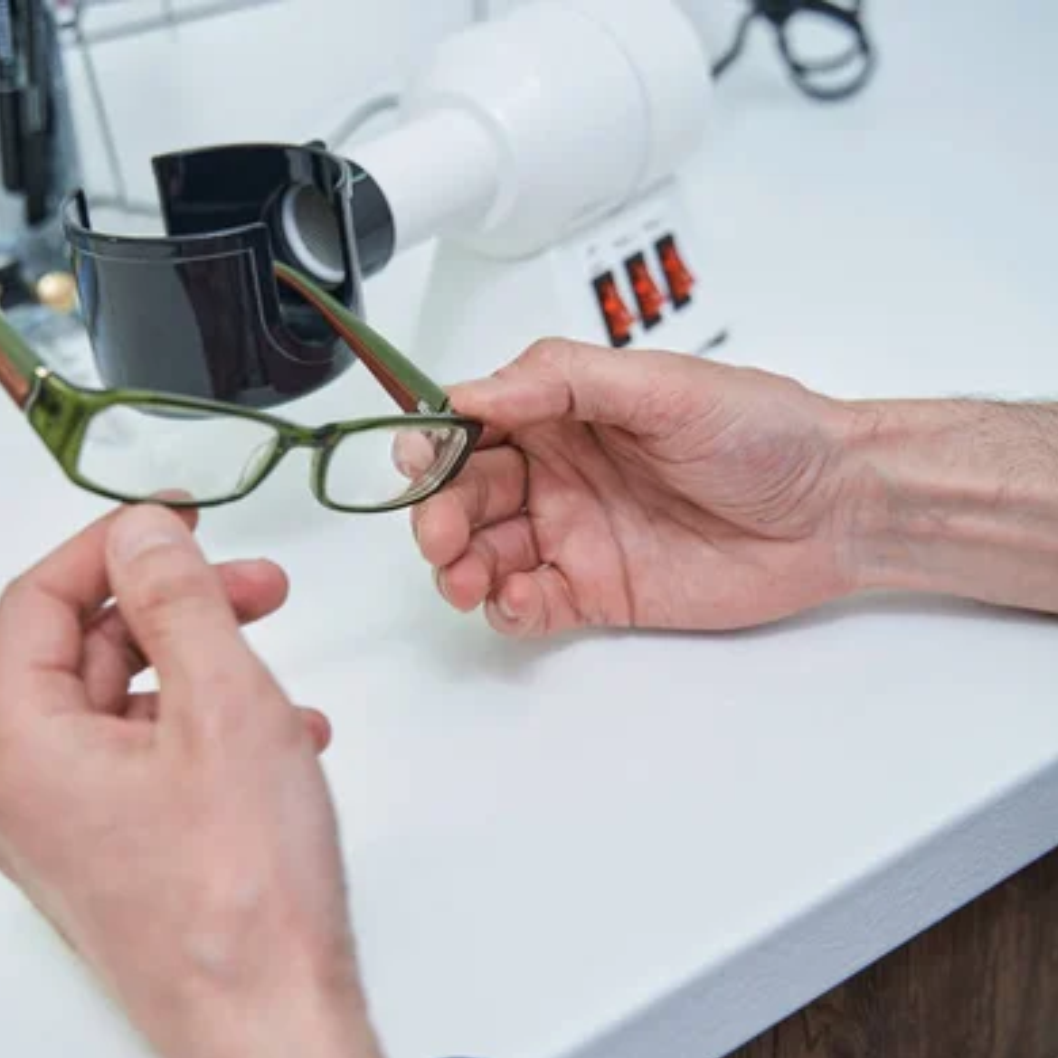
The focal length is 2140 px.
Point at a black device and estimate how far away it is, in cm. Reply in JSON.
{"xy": [229, 272], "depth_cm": 62.2}
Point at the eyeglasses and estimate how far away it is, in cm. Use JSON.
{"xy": [202, 427], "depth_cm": 63.7}
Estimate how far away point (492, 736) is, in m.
0.594
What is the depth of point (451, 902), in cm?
54.5
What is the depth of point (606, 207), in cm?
75.3
